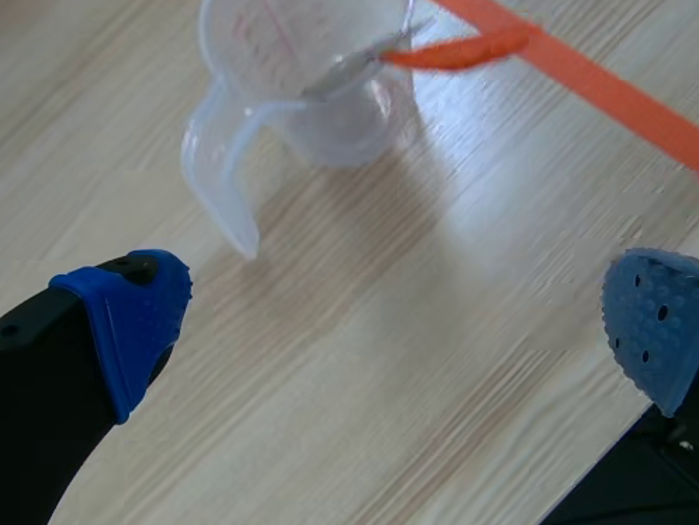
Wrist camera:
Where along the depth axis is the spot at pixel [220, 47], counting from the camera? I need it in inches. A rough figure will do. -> approx. 9 inches
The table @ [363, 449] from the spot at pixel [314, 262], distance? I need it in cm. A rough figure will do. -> approx. 9 centimeters
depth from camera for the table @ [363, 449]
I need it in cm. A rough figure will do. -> approx. 25 centimeters
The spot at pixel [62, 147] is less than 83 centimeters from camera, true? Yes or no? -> yes
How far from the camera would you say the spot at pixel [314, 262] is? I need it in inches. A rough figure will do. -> approx. 11 inches
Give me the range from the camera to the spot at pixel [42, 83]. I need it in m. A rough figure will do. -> approx. 0.37 meters
